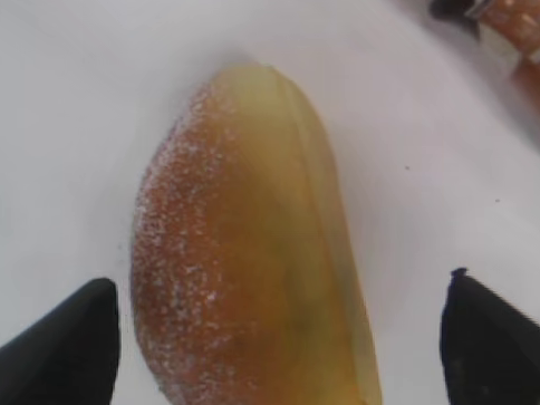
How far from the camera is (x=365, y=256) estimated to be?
7.63 inches

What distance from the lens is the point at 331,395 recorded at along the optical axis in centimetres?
13.9

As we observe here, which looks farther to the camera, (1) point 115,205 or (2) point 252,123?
(1) point 115,205

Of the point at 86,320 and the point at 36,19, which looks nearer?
the point at 86,320

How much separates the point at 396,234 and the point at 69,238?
0.11m

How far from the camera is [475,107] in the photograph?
0.18m

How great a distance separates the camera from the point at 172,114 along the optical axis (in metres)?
0.18

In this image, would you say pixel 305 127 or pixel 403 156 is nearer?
pixel 305 127

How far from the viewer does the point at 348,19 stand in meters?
0.17

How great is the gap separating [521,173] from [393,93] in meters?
0.05

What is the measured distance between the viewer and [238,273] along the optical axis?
12.8 cm

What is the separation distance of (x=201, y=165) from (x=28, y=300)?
0.10 metres

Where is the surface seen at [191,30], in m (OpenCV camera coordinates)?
(-0.025, -0.055, 0.173)

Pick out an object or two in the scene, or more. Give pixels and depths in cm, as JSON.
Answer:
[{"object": "bread", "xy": [253, 278], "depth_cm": 12.8}]

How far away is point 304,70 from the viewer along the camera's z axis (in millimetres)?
177

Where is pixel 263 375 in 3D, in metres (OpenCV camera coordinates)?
(-0.001, 0.041, 0.133)

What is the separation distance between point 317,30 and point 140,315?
0.10m

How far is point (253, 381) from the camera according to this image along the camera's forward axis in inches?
5.25
